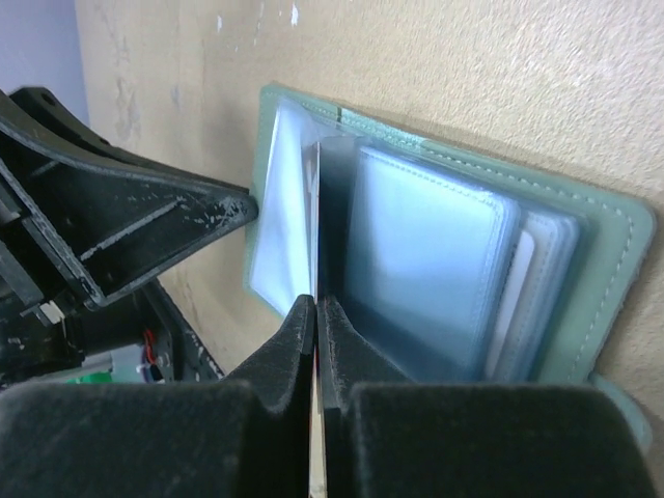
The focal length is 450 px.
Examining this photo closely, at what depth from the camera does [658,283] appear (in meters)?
0.092

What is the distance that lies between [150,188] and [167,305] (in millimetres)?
224

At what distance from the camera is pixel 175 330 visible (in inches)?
14.94

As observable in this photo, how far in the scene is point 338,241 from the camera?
147 millimetres

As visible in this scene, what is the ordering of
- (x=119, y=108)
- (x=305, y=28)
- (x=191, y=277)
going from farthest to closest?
(x=119, y=108) → (x=191, y=277) → (x=305, y=28)

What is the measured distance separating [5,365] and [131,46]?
0.273 m

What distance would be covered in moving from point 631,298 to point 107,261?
196 mm

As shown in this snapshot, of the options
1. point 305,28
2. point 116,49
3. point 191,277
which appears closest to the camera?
point 305,28

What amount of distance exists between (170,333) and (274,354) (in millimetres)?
316

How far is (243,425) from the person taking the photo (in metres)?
0.034

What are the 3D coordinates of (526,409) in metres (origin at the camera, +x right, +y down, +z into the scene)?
(0.014, 0.012, 0.033)

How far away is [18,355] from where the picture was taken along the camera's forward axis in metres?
0.349

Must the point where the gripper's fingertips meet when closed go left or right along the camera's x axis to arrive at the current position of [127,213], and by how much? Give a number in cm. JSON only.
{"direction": "left", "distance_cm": 8.6}

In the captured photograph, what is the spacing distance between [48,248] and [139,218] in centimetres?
3.9

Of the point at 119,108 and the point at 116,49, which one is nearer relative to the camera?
the point at 116,49

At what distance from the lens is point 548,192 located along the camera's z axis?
10.5 cm

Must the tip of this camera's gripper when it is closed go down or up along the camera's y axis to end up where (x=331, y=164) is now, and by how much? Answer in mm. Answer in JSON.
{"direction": "up", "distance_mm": 45}

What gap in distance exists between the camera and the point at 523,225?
10.2 cm

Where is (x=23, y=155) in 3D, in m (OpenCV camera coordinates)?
(-0.128, -0.039, 0.183)

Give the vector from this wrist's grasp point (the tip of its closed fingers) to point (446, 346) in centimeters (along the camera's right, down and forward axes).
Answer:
(3.6, 0.8, -2.9)

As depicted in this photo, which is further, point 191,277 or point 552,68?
point 191,277

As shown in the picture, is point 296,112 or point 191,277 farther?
point 191,277

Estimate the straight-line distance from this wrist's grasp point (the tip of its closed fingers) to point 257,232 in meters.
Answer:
0.070

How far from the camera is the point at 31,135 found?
0.581 feet

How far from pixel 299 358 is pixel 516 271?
0.177ft

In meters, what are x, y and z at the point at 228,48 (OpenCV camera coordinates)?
(-0.052, -0.100, 0.224)

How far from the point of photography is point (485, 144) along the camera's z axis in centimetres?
11.8
